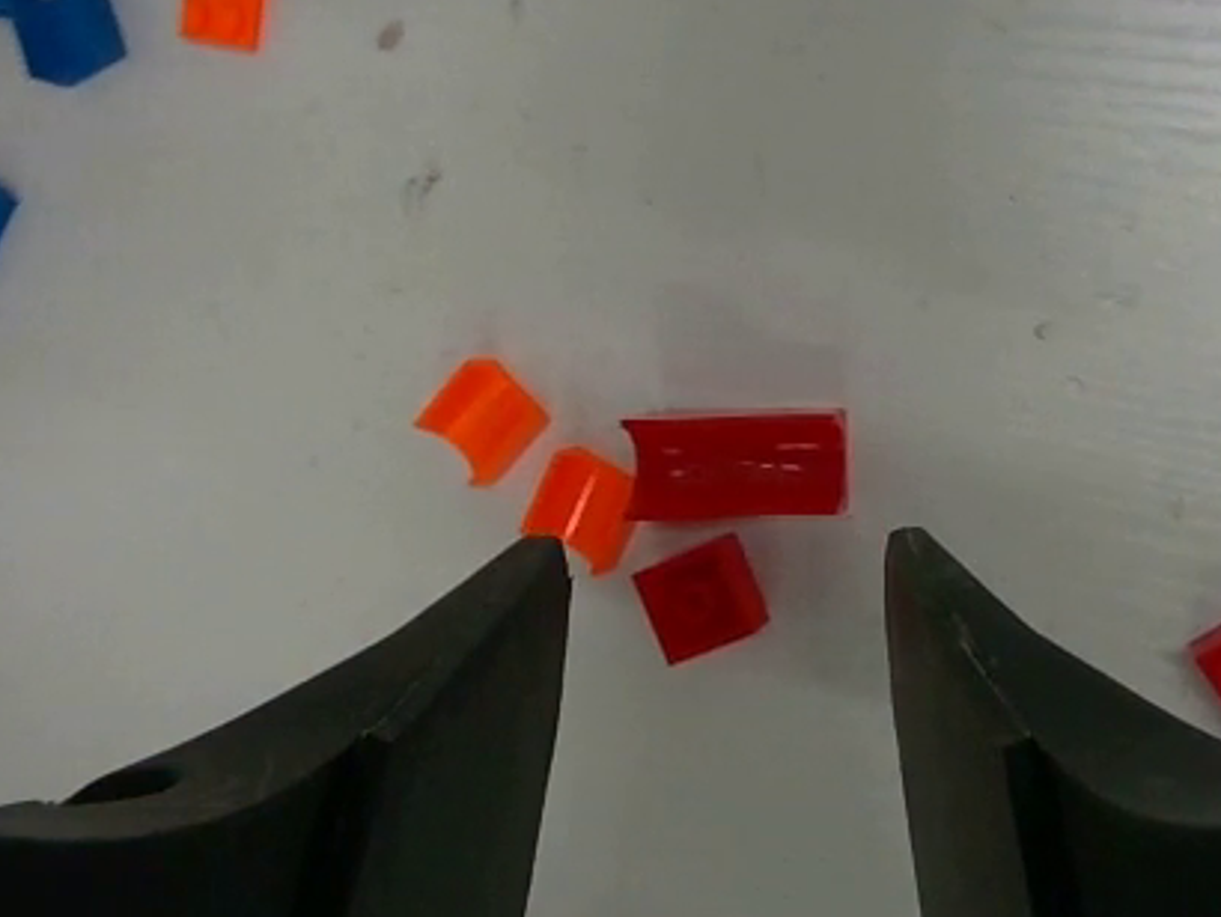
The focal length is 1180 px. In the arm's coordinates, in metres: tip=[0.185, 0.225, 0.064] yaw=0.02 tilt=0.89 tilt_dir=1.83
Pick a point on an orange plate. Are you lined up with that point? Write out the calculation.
Orange plate: pixel (227, 1)
Where the gripper would land, going straight down: (800, 522)
Offset right in the image ≈ -0.107 m
Offset up in the image ≈ 0.093 m
Image right, in the arm's axes = (cos(yaw), sin(yaw)) = (cos(0.02), sin(0.02)) = (1.000, 0.020)
Image up, in the arm's axes = (-sin(yaw), cos(yaw)) = (-0.020, 1.000)
Move = offset right * image right + offset up * image up = -0.107 * (1.000, 0.020) + 0.093 * (-0.020, 1.000) = (-0.109, 0.091) m
Target = tip + move = (0.185, 0.225) + (-0.109, 0.091) = (0.076, 0.316) m
Length of the move = sqrt((-0.109)^2 + 0.091^2) = 0.142 m
Lined up (within 0.02 m)? 0.142 >= 0.02, so no
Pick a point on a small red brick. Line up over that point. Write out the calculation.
Small red brick: pixel (704, 593)
Where the gripper would land, going straight down: (800, 522)
Offset right in the image ≈ -0.015 m
Offset up in the image ≈ -0.011 m
Image right, in the arm's axes = (cos(yaw), sin(yaw)) = (cos(0.02), sin(0.02)) = (1.000, 0.020)
Image up, in the arm's axes = (-sin(yaw), cos(yaw)) = (-0.020, 1.000)
Move = offset right * image right + offset up * image up = -0.015 * (1.000, 0.020) + (-0.011) * (-0.020, 1.000) = (-0.015, -0.011) m
Target = tip + move = (0.185, 0.225) + (-0.015, -0.011) = (0.170, 0.214) m
Length of the move = sqrt((-0.015)^2 + (-0.011)^2) = 0.019 m
Lined up before the move (within 0.02 m)? 0.019 < 0.02, so yes
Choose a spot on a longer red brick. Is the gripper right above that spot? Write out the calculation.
Longer red brick: pixel (734, 462)
Where the gripper would land, going straight down: (800, 522)
Offset right in the image ≈ -0.010 m
Offset up in the image ≈ 0.010 m
Image right, in the arm's axes = (cos(yaw), sin(yaw)) = (cos(0.02), sin(0.02)) = (1.000, 0.020)
Image up, in the arm's axes = (-sin(yaw), cos(yaw)) = (-0.020, 1.000)
Move = offset right * image right + offset up * image up = -0.010 * (1.000, 0.020) + 0.010 * (-0.020, 1.000) = (-0.010, 0.010) m
Target = tip + move = (0.185, 0.225) + (-0.010, 0.010) = (0.175, 0.235) m
Length of the move = sqrt((-0.010)^2 + 0.010^2) = 0.014 m
Lined up (within 0.02 m)? 0.014 < 0.02, so yes
